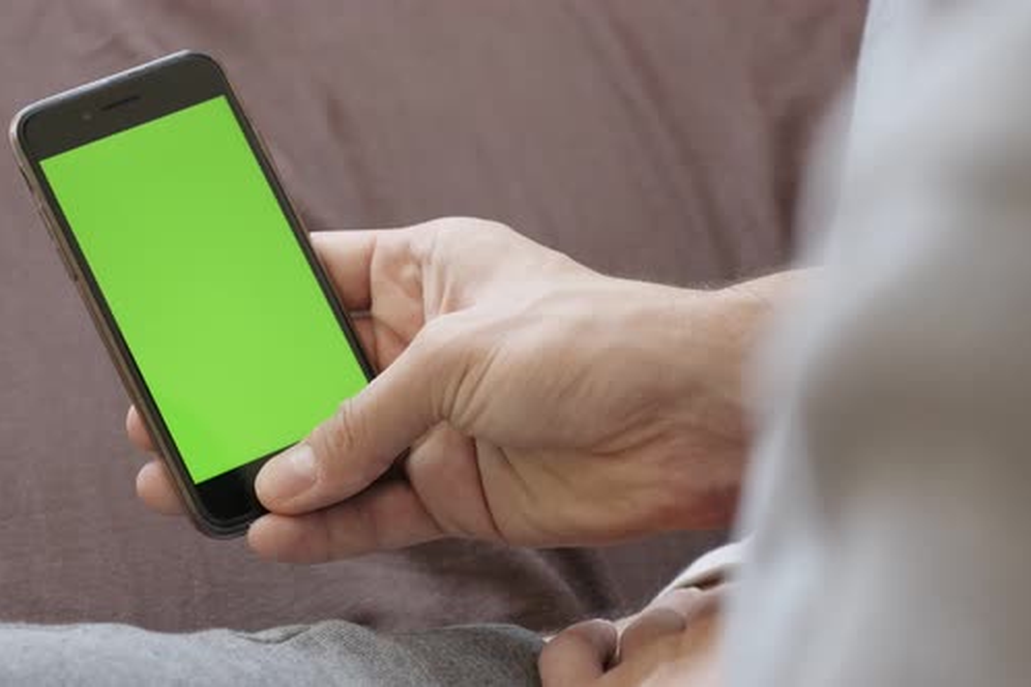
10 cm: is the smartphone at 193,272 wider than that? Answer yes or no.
No.
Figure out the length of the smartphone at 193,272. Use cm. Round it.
13
